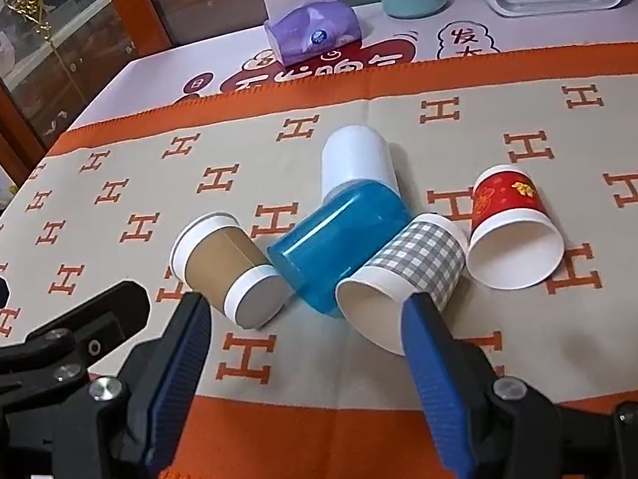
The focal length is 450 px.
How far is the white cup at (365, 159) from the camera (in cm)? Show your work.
True span ≈ 6.5 cm
Edge pixels: (321, 163), (391, 158)
Span in the image = √((391 − 321)² + (163 − 158)²) = 70 px
Depth = focal length × true span / span in the image = 450 × 6.5 / 70 = 41.8 cm
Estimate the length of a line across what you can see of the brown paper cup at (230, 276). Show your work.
True span ≈ 10.4 cm
Edge pixels: (187, 226), (268, 321)
Span in the image = √((268 − 187)² + (321 − 226)²) = 125 px
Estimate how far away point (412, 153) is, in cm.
45.4
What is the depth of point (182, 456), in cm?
28.4
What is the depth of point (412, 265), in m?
0.28
